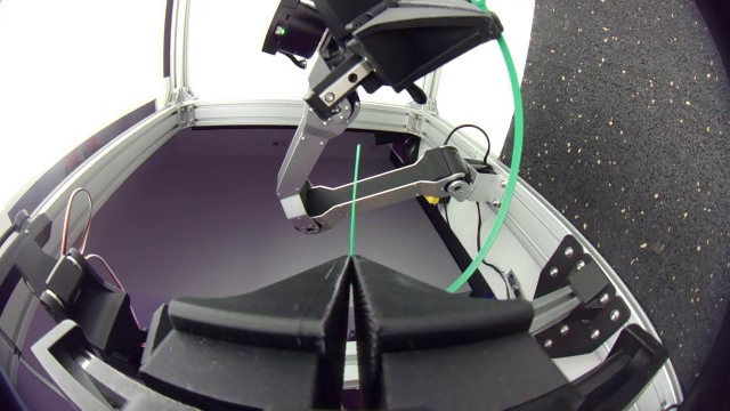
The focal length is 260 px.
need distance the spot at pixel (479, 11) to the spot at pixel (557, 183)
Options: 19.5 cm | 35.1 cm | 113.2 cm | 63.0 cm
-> 35.1 cm
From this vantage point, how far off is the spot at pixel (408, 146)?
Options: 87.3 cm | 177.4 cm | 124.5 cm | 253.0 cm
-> 87.3 cm
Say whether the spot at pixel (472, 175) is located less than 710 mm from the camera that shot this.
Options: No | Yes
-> Yes
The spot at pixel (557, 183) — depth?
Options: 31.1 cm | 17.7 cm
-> 31.1 cm
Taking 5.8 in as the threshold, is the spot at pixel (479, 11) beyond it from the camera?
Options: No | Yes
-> No
